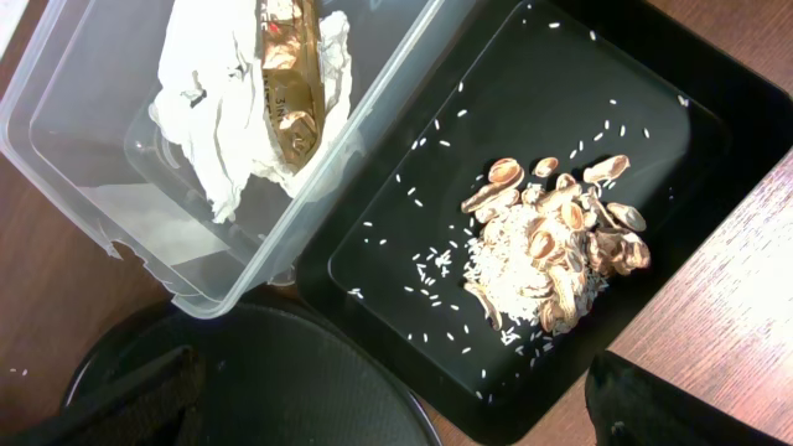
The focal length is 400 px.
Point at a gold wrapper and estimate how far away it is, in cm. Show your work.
Location: (290, 20)
Edges: (265, 86), (320, 82)
Size in pixels = sqrt((320 - 265)^2 + (86 - 82)^2) = 55 px
Real size: about 3.8 cm
Depth = focal length * real size / size in pixels = 400 * 3.8 / 55 = 27.6 cm
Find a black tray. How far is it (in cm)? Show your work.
Location: (543, 78)
Edges: (391, 369), (678, 25)
Size in pixels = sqrt((678 - 391)^2 + (369 - 25)^2) = 448 px
Real size: about 27.8 cm
Depth = focal length * real size / size in pixels = 400 * 27.8 / 448 = 24.8 cm
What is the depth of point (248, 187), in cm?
31.1
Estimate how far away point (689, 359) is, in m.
0.268
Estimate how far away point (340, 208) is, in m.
0.295
